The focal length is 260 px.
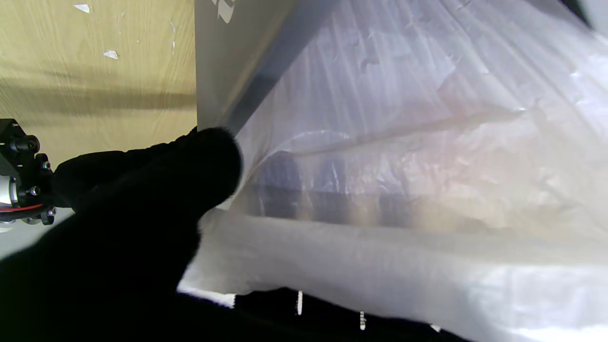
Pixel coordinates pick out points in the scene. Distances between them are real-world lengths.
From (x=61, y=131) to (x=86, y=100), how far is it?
14.4 cm

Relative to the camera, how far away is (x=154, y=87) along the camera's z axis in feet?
1.483

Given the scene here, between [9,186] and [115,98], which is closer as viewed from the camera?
[9,186]

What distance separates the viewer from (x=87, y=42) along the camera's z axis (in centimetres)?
33.6

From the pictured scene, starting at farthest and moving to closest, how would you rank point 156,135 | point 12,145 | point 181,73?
point 156,135
point 181,73
point 12,145

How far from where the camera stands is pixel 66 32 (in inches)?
12.42

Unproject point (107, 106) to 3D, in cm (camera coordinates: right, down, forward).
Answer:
(-37.1, -12.5, 47.5)

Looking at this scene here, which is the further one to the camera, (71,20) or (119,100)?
(119,100)

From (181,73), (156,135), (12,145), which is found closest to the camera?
(12,145)

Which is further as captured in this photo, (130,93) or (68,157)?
(68,157)

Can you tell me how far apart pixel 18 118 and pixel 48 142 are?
0.371ft

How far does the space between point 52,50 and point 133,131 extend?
25.8cm

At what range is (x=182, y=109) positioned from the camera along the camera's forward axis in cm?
53.5

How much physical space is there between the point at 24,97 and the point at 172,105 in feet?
0.706

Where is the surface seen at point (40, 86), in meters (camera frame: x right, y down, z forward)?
(-0.413, -0.134, 0.392)

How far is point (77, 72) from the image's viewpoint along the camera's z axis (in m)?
0.383

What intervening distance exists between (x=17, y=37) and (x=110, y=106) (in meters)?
0.175

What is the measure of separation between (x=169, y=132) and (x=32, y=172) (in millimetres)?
364

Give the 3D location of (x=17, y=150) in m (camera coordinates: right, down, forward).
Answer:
(-0.283, -0.023, 0.247)

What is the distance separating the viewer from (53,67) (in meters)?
0.364

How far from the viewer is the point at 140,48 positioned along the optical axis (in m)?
0.364

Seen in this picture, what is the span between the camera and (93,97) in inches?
17.51

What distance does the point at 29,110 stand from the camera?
440 mm
